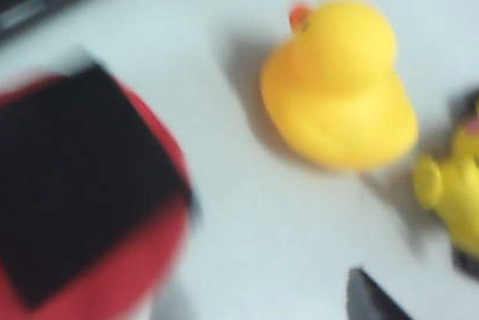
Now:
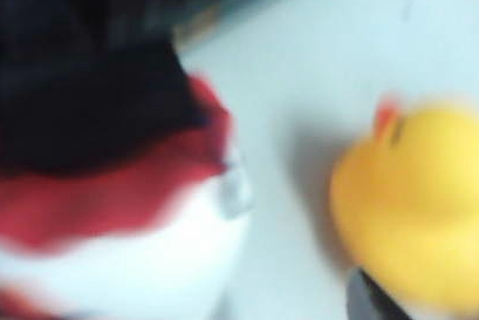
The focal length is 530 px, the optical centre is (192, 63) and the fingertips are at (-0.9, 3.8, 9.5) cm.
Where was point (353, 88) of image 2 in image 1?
[283, 2]
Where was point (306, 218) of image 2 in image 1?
[241, 109]
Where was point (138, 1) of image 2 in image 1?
out of view
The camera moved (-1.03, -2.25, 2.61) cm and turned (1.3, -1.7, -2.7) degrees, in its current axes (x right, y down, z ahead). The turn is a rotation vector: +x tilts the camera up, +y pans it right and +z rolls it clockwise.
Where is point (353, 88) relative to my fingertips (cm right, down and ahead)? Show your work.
Same point in image 1: (283, 2)
Lens distortion: small
Without the rotation = (283, 2) rotated by (-1.3, 1.7, 2.7) degrees = (302, 19)
Shift in y = 19 - 88 = -69 px
Pixels from centre = 19 - 63 = -44 px
Depth = (focal length × move down - pixels from centre × move ahead) / shift = (530 × (-2.25) - (-44) × 2.61) / (-69) = (-1192.5 - (-114.84)) / (-69) = -1077.66 / (-69) = 15.6 cm
Right of the camera = (x - centre x) × depth / focal length = (353 - 192) × 15.6 / 530 = 4.7 cm
Down from the camera = (y - centre y) × depth / focal length = (88 - 63) × 15.6 / 530 = 0.7 cm
Offset = (right, down, depth) - fingertips = (4.7, 0.7, 15.6) - (-0.9, 3.8, 9.5) = (5.6, -3.1, 6.1) cm
Between the fingers? no
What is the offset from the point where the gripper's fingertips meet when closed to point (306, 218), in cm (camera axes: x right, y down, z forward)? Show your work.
Same point in image 1: (241, 109)
Lens distortion: small
Without the rotation = (241, 109) rotated by (-1.3, 1.7, 2.7) degrees = (255, 124)
Shift in y = 124 - 218 = -94 px
Pixels from centre = 124 - 63 = 61 px
Depth = (focal length × move down - pixels from centre × move ahead) / shift = (530 × (-2.25) - 61 × 2.61) / (-94) = (-1192.5 - 159.21) / (-94) = -1351.71 / (-94) = 14.4 cm
Right of the camera = (x - centre x) × depth / focal length = (306 - 192) × 14.4 / 530 = 3.1 cm
Down from the camera = (y - centre y) × depth / focal length = (218 - 63) × 14.4 / 530 = 4.2 cm
Offset = (right, down, depth) - fingertips = (3.1, 4.2, 14.4) - (-0.9, 3.8, 9.5) = (4.0, 0.4, 4.9) cm
Between the fingers? no
